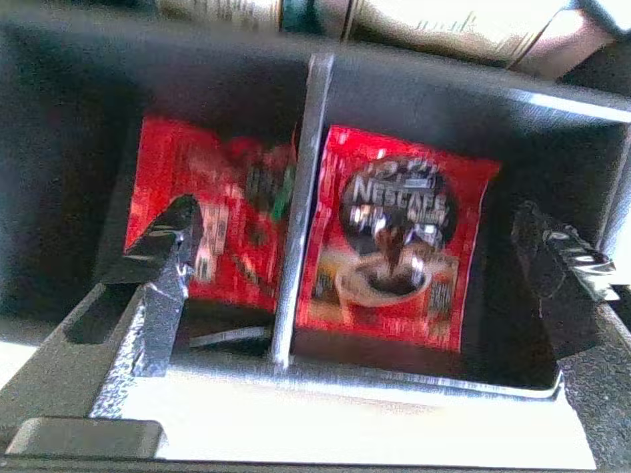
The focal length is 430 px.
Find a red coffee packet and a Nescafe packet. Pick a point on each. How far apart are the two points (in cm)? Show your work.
Red coffee packet: at (389, 248), depth ≈ 15.6 cm
Nescafe packet: at (235, 174), depth ≈ 15.7 cm
Offset in the image plane ≈ 6.2 cm
Depth offset = 15.7 − 15.6 = 0.1 cm
Total distance = √(offset in the image plane² + depth offset²) = √(6.2² + 0.1²) = 6.2 cm
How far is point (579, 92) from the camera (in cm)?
10.3
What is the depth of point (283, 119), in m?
0.138
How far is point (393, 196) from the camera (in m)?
0.154
